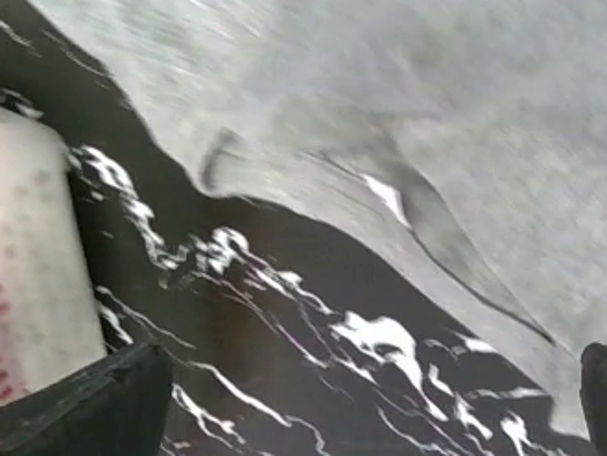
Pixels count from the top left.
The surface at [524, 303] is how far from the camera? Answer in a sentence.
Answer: In this image, the depth of the surface at [524, 303] is roughly 22.7 centimeters.
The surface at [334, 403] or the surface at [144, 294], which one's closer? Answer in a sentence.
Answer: In the comparison between the surface at [144, 294] and the surface at [334, 403], the closer to the camera is the surface at [334, 403].
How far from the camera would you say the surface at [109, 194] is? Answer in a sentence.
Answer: From the viewpoint of this photo, the surface at [109, 194] is 35.1 centimeters away.
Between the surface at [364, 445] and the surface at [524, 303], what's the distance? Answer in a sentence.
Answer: Measured in 3D, the distance from the surface at [364, 445] to the surface at [524, 303] is 13.3 centimeters.
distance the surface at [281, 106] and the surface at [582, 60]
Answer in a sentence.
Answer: From the surface at [281, 106] to the surface at [582, 60] it is 10.8 centimeters.
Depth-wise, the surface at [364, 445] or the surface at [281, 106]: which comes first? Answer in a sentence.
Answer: Of the surface at [281, 106] and the surface at [364, 445], the one nearer the lens is the surface at [281, 106].
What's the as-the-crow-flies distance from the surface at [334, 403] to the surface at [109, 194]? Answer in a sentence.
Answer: The vector from the surface at [334, 403] to the surface at [109, 194] has a length of 14.4 centimeters.
